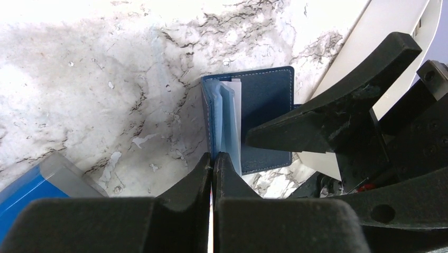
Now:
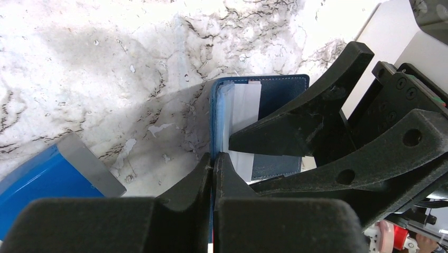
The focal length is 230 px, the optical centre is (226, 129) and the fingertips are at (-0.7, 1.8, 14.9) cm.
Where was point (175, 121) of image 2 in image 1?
[159, 131]
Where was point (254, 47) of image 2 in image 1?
[239, 50]
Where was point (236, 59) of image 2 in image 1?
[220, 64]
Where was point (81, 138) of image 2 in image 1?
[64, 156]
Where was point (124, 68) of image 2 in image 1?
[102, 85]
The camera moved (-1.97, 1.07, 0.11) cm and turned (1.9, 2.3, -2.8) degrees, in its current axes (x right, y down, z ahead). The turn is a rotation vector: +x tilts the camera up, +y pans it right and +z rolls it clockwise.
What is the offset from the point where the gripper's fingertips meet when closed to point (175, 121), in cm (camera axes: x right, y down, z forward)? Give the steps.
Same point in image 1: (159, 131)
Lens distortion: small
Corrected for the turn = (159, 131) rotated by (-1.9, -2.3, 2.8) degrees = (149, 135)
Parallax in x = 149 - 175 = -26 px
Pixels from centre = 149 - 226 = -77 px
Depth = (focal length * move right - pixels from centre * move ahead) / parallax = (230 * (-1.97) - (-77) * 0.11) / (-26) = (-453.1 - (-8.47)) / (-26) = -444.63 / (-26) = 17.1 cm
Right of the camera = (x - centre x) * depth / focal length = (175 - 226) * 17.1 / 230 = -3.8 cm
Down from the camera = (y - centre y) * depth / focal length = (121 - 129) * 17.1 / 230 = -0.6 cm
From the fingertips = (right, down, depth) - fingertips = (-3.8, -0.6, 17.1) - (-0.7, 1.8, 14.9) = (-3.1, -2.4, 2.2) cm
Between the fingers? no
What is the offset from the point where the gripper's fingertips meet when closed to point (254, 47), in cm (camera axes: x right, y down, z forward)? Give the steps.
Same point in image 1: (239, 50)
Lens distortion: small
Corrected for the turn = (239, 50) rotated by (-1.9, -2.3, 2.8) degrees = (233, 59)
Parallax in x = 233 - 254 = -21 px
Pixels from centre = 233 - 226 = 7 px
Depth = (focal length * move right - pixels from centre * move ahead) / parallax = (230 * (-1.97) - 7 * 0.11) / (-21) = (-453.1 - 0.77) / (-21) = -453.87 / (-21) = 21.6 cm
Right of the camera = (x - centre x) * depth / focal length = (254 - 226) * 21.6 / 230 = 2.6 cm
Down from the camera = (y - centre y) * depth / focal length = (47 - 129) * 21.6 / 230 = -7.7 cm
From the fingertips = (right, down, depth) - fingertips = (2.6, -7.7, 21.6) - (-0.7, 1.8, 14.9) = (3.3, -9.5, 6.7) cm
Between the fingers? no
